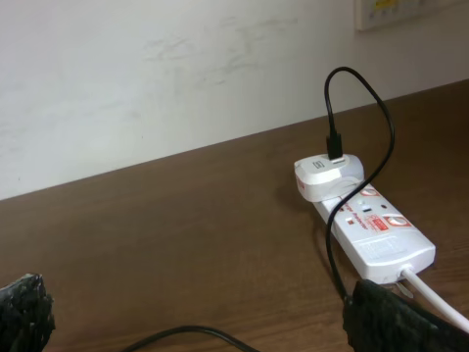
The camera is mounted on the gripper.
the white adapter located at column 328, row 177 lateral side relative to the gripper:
right
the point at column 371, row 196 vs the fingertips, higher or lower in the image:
higher
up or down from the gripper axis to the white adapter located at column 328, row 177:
down
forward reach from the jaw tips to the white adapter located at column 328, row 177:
242 mm
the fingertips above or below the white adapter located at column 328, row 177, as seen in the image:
below
